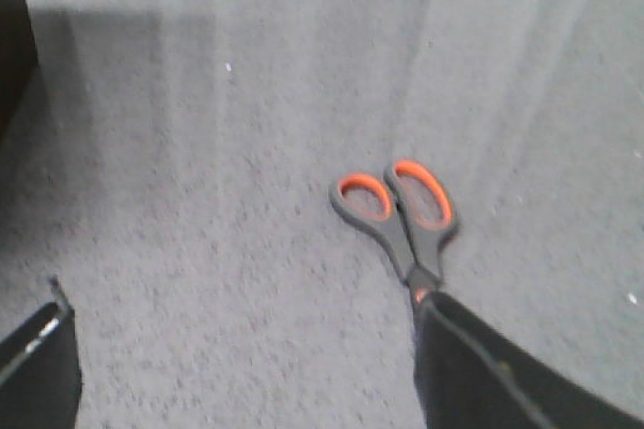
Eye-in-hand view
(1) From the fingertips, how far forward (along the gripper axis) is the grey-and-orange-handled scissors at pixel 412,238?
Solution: The forward distance from the fingertips along the approach axis to the grey-and-orange-handled scissors at pixel 412,238 is 23.8 cm.
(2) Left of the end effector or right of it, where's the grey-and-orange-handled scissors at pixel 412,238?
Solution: Horizontally, the grey-and-orange-handled scissors at pixel 412,238 is offset from the gripper to the right.
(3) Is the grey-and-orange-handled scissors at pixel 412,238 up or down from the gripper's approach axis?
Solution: In the gripper frame, the vertical direction toward the grey-and-orange-handled scissors at pixel 412,238 is down.
